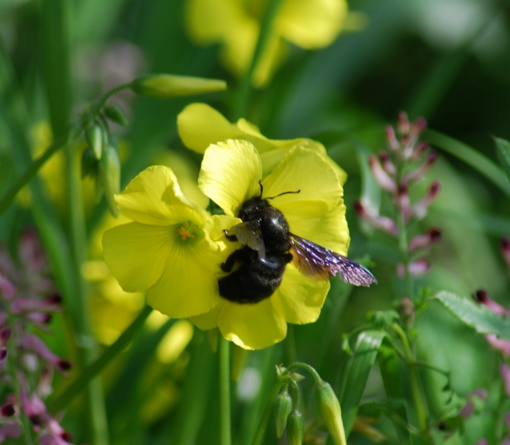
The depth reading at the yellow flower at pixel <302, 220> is 8.7 inches.
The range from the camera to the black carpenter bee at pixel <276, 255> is 8.8 inches.
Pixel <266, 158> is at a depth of 8.9 inches.
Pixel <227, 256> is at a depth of 8.7 inches.
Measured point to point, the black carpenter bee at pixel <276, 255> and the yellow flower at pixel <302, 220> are 0.4 inches apart.
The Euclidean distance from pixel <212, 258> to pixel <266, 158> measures 1.0 inches.
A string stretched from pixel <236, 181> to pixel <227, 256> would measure 0.7 inches.
